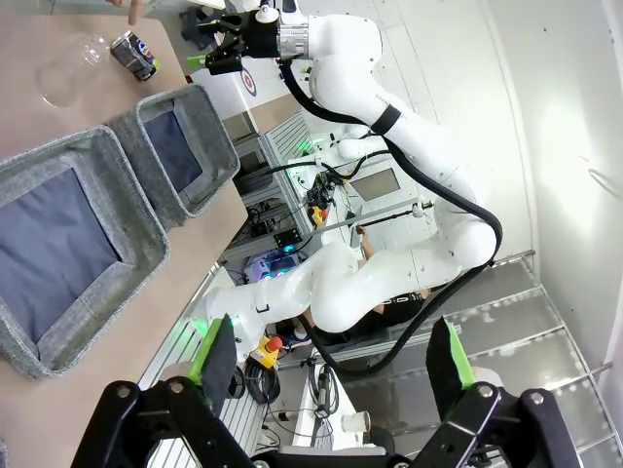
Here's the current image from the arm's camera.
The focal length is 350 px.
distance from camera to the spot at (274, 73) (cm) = 218
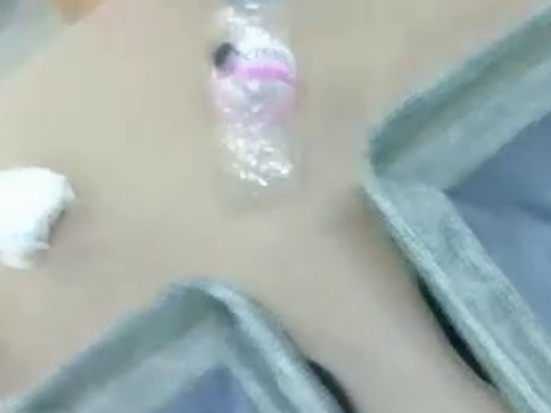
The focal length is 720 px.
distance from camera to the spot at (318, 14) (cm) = 50
